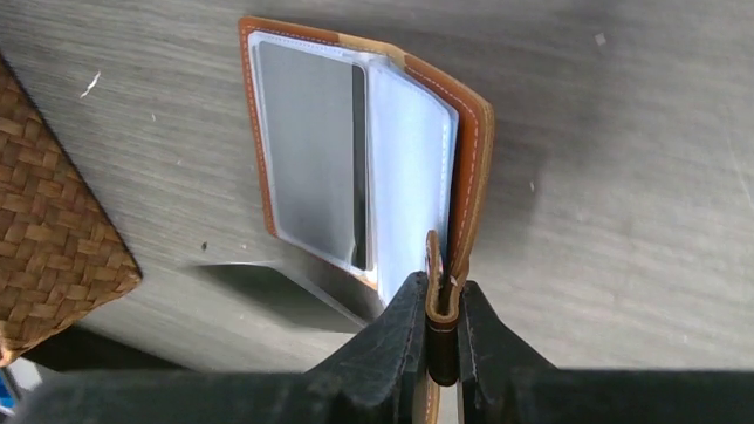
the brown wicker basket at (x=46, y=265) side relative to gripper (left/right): Left
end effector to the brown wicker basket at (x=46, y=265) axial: 7.5 cm
